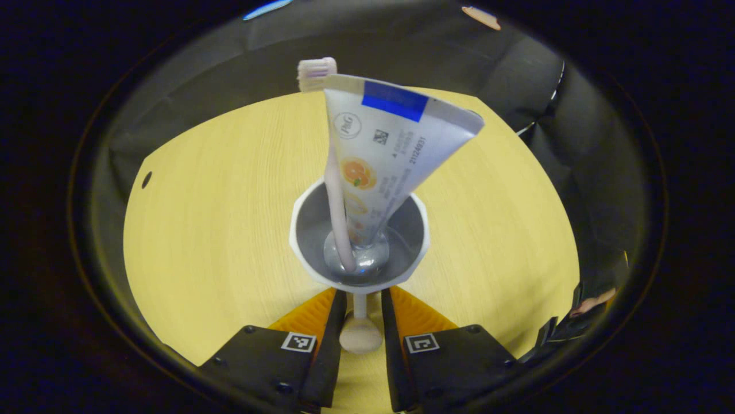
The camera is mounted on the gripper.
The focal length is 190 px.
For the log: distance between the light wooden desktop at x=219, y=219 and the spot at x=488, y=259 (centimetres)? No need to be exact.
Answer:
39 centimetres
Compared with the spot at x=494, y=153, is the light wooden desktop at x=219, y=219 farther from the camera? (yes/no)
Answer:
no
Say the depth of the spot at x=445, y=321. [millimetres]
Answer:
82 millimetres
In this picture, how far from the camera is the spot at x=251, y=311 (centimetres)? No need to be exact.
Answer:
16 centimetres
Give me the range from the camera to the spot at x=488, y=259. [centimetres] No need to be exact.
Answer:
21 centimetres
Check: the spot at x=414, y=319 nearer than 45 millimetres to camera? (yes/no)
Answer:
no
